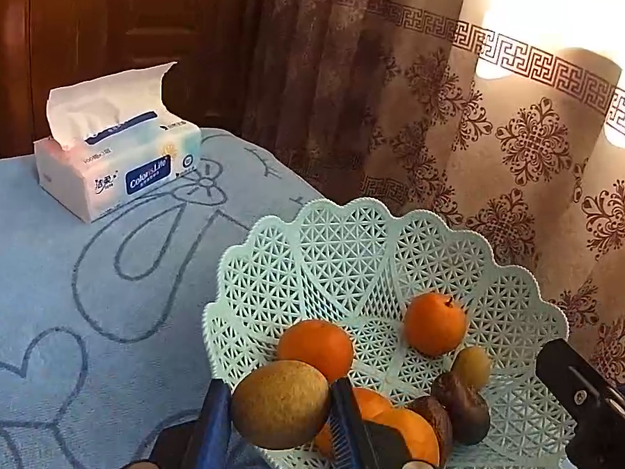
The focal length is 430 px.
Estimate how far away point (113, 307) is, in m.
0.253
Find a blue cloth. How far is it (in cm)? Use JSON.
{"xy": [30, 345], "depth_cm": 21.9}
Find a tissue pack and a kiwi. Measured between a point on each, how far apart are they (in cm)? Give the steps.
Tissue pack: pixel (100, 172), depth ≈ 29.9 cm
Kiwi: pixel (278, 408), depth ≈ 11.2 cm
Difference in the image plane ≈ 17.9 cm
Depth difference = 29.9 - 11.2 = 18.7 cm
Total distance = sqrt(difference in the image plane^2 + depth difference^2) = sqrt(17.9^2 + 18.7^2) = 25.9 cm
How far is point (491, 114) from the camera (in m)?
0.544
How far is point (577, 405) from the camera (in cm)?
11.8
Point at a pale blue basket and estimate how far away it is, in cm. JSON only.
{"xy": [351, 266], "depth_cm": 28.9}
